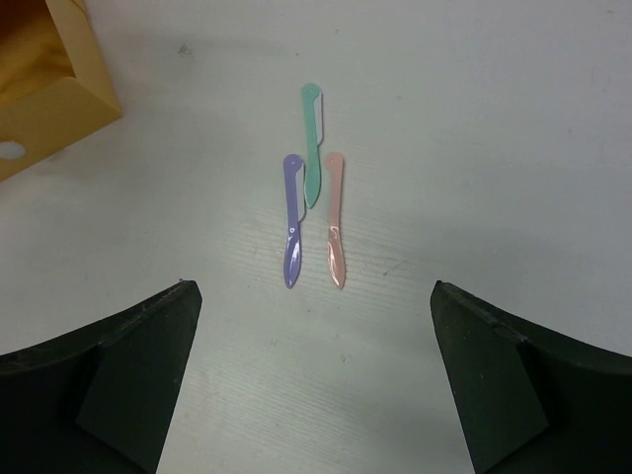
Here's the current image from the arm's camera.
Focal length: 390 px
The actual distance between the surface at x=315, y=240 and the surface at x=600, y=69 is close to 24.6 cm.
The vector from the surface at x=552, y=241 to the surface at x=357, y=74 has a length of 19.5 cm.
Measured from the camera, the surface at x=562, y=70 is 28.9 cm away.
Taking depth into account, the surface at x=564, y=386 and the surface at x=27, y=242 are 40.8 cm apart.
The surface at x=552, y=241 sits 26.7 cm from the camera.
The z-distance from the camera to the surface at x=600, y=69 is 28.4 cm.
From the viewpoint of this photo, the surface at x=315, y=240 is 29.7 cm away.
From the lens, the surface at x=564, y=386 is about 6.8 cm away.
